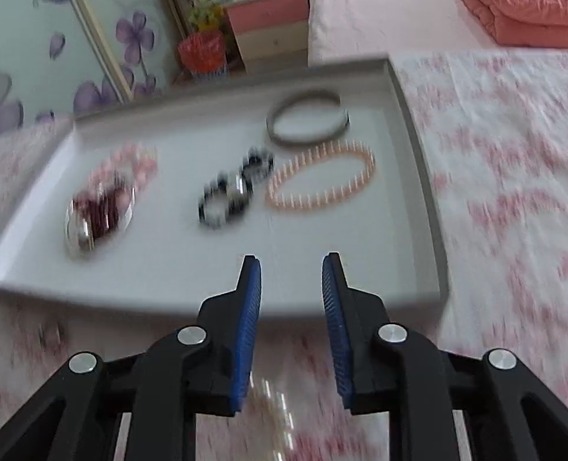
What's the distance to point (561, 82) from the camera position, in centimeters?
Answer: Around 23.4 centimeters.
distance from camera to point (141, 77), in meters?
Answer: About 1.623 meters from the camera.
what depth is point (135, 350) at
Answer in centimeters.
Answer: About 18.1 centimeters from the camera.
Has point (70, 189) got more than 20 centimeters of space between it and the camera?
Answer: yes
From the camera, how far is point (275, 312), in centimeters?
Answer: Point (275, 312) sits about 14.1 centimeters away.
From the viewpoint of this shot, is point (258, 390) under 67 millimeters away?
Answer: no
